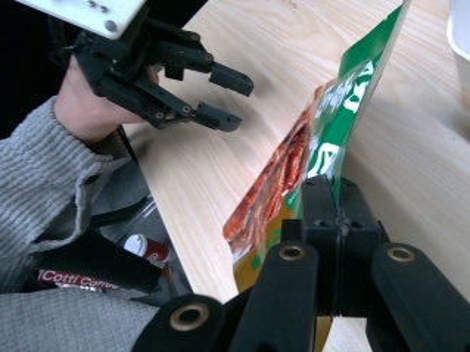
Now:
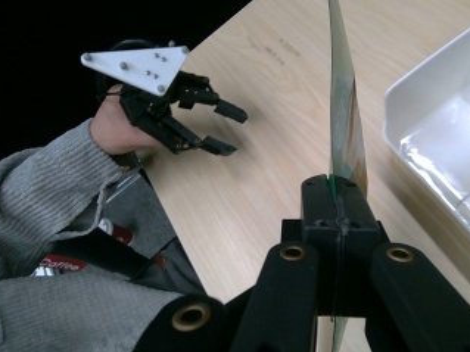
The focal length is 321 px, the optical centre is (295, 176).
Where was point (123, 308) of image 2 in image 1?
[109, 336]
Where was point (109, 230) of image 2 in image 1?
[143, 246]
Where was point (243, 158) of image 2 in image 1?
[251, 132]
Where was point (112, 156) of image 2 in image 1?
[86, 142]
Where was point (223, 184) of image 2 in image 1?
[224, 166]
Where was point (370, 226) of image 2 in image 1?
on the gripper
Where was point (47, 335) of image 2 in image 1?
out of view
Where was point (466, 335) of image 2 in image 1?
on the gripper
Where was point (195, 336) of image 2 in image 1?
on the gripper
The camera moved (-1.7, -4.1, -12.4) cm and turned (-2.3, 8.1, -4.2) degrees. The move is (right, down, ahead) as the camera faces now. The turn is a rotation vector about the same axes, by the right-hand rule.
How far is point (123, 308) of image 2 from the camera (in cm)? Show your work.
Same point in image 1: (109, 336)
Lens distortion: small
Corrected for the turn = (109, 336) rotated by (2.3, -8.1, 4.2) degrees = (35, 319)
Shift in x = 35 - 123 = -88 px
Pixels from centre = 35 - 295 = -260 px
Depth = (focal length * move right - pixels from centre * move ahead) / shift = (321 * (-1.7) - (-260) * (-12.4)) / (-88) = (-545.7 - 3224) / (-88) = -3769.7 / (-88) = 42.8 cm
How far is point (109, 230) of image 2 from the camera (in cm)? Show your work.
Same point in image 1: (143, 246)
Lens distortion: small
Corrected for the turn = (143, 246) rotated by (2.3, -8.1, 4.2) degrees = (80, 224)
Shift in x = 80 - 109 = -29 px
Pixels from centre = 80 - 295 = -215 px
Depth = (focal length * move right - pixels from centre * move ahead) / shift = (321 * (-1.7) - (-215) * (-12.4)) / (-29) = (-545.7 - 2666) / (-29) = -3211.7 / (-29) = 110.7 cm
